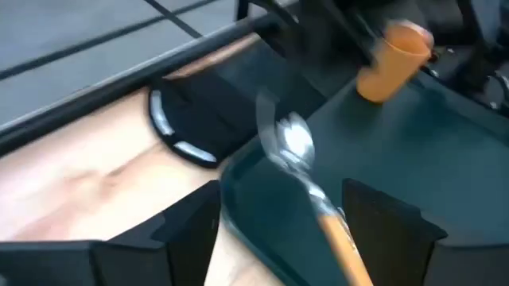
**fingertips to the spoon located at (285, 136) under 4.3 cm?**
no

